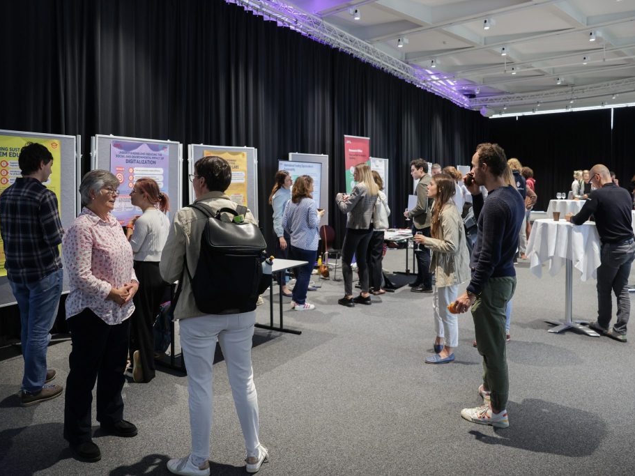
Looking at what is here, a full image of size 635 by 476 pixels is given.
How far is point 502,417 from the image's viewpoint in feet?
8.77

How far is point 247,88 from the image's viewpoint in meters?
6.60

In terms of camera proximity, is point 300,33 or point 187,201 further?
point 300,33

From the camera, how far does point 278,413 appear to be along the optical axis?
2.86 metres

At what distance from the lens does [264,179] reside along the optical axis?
7.06m

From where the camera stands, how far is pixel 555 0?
6.88m

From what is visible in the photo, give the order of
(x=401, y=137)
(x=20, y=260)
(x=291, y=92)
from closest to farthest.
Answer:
(x=20, y=260), (x=291, y=92), (x=401, y=137)

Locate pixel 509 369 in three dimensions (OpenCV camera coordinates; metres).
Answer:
(1.35, 0.92, 3.59)

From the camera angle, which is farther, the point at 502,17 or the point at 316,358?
the point at 502,17

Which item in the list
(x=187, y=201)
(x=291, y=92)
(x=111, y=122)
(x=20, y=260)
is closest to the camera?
(x=20, y=260)

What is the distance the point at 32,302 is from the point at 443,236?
2595 mm

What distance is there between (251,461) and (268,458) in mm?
131

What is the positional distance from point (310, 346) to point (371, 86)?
676 cm

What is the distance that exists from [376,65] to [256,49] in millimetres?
3526

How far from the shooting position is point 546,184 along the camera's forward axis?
16.8 meters

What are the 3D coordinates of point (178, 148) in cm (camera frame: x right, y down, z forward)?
(-141, -91, 515)

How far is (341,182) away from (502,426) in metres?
6.48

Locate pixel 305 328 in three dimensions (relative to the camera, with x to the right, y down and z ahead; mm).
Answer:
(-107, 818, 4593)

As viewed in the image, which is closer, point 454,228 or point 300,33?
point 454,228

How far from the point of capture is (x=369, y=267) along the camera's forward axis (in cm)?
607

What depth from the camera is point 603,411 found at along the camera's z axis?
291 centimetres

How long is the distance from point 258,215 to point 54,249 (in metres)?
4.01

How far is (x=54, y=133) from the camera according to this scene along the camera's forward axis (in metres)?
4.38
